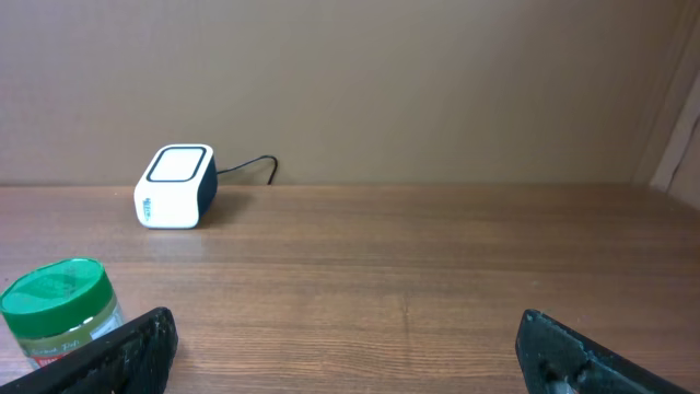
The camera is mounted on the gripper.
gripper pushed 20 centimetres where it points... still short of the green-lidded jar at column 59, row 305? No
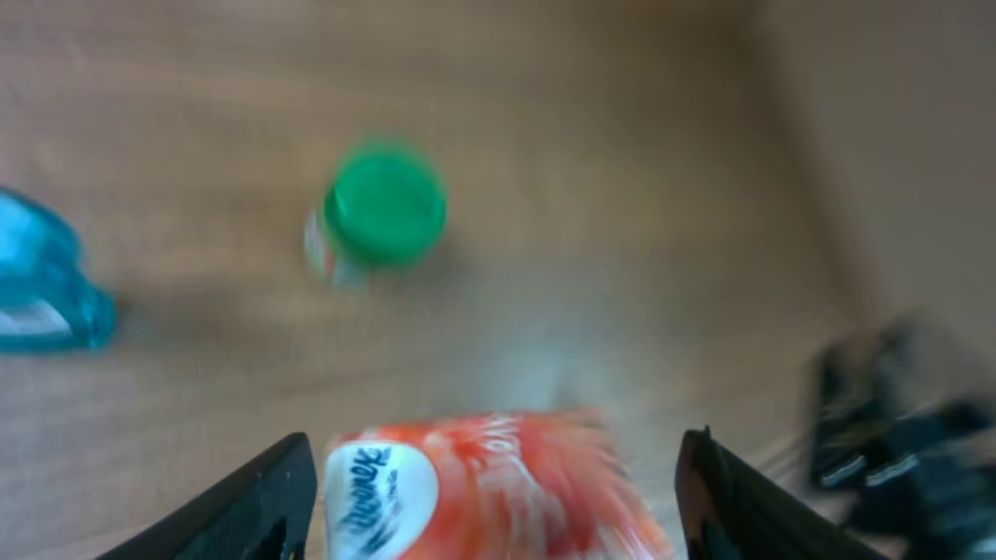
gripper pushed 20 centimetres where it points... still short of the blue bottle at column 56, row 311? No
